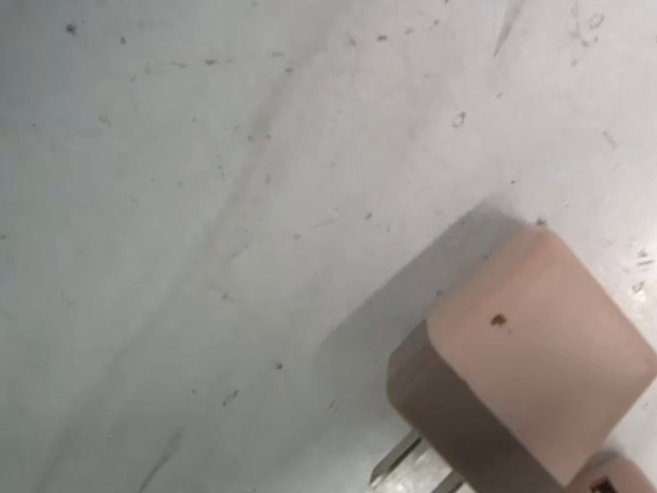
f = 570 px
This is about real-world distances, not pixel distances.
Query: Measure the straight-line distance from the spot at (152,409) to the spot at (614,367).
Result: 9.7 cm
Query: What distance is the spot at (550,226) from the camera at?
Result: 12.7 cm
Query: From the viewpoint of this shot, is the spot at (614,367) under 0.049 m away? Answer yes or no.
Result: no
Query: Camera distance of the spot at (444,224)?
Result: 13.0 cm
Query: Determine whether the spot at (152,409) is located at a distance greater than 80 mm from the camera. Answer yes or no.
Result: yes
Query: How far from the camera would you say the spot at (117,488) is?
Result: 14.5 cm
